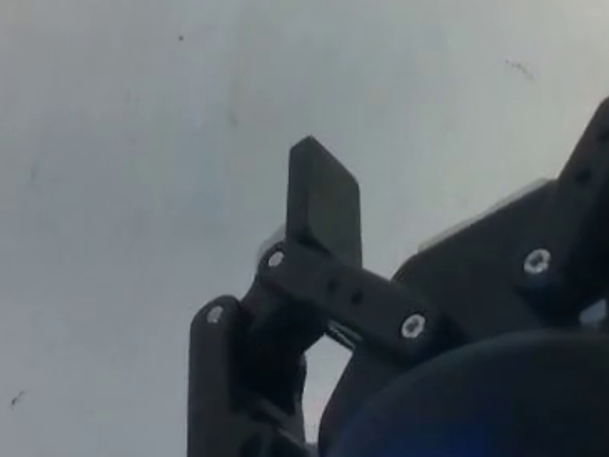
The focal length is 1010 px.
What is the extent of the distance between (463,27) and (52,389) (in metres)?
0.322

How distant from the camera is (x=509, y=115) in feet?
1.540

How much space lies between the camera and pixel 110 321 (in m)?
0.557

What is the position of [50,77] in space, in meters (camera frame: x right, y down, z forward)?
(-0.110, -0.066, 0.446)

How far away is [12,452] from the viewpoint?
0.636 metres

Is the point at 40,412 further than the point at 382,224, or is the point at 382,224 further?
the point at 40,412

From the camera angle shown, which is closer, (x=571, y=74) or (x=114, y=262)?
(x=571, y=74)

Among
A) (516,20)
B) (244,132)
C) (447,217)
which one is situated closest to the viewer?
(516,20)

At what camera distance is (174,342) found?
0.572m

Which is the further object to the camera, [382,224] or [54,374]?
[54,374]

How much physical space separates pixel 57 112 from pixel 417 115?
0.164 metres

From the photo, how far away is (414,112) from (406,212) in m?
0.063

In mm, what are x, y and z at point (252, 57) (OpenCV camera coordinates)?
(-23, -75, 442)

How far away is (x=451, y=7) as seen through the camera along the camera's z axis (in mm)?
428

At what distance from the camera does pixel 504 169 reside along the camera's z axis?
49.2 cm

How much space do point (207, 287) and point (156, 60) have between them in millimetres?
145

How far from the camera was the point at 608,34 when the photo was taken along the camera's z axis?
1.442ft

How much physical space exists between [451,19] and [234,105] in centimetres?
10.5

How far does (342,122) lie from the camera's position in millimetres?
469

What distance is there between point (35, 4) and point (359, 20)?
0.440ft

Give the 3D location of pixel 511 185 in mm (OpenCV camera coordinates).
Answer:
(103, -21, 501)

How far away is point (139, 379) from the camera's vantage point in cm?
59.3

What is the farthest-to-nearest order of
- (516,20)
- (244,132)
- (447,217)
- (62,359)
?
(62,359) > (447,217) > (244,132) > (516,20)
